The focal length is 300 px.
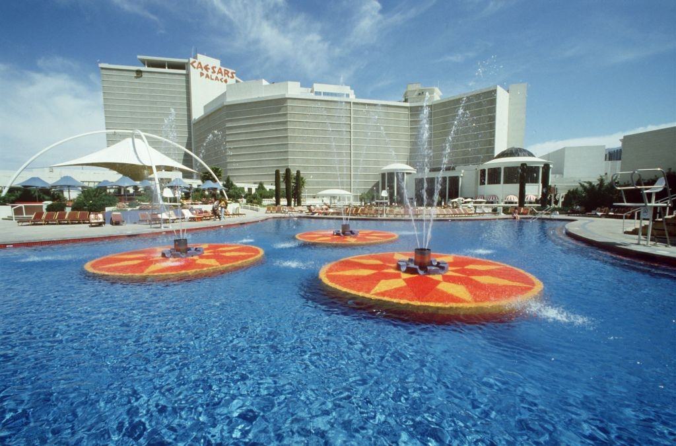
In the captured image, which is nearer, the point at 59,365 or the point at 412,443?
the point at 412,443

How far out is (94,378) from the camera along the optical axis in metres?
3.32

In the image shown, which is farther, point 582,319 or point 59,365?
point 582,319

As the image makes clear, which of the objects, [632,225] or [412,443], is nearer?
[412,443]

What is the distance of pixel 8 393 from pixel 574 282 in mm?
9391

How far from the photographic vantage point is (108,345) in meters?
4.02

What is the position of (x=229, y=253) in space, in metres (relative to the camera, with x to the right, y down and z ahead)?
(-3.49, 0.98, 9.70)

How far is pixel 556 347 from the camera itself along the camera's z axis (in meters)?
3.92

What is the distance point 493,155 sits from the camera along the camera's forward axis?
61844mm

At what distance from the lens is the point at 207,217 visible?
21.1 metres

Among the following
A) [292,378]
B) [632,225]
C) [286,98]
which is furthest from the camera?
[286,98]

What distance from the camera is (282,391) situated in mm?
3119

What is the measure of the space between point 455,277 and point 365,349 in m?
3.71

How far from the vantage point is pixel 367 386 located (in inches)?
126

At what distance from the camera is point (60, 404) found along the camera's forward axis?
2.90 m

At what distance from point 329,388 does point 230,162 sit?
79.5 metres

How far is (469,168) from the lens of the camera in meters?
52.5

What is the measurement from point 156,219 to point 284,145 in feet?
182

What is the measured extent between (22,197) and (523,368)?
137 ft

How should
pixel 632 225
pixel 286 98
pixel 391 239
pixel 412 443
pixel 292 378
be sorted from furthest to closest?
pixel 286 98 > pixel 632 225 > pixel 391 239 > pixel 292 378 > pixel 412 443

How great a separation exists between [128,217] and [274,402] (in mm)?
19230

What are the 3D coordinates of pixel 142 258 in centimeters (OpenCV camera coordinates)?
(-580, 104, 895)

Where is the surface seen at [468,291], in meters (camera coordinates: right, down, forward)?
(2.54, 1.32, 5.87)
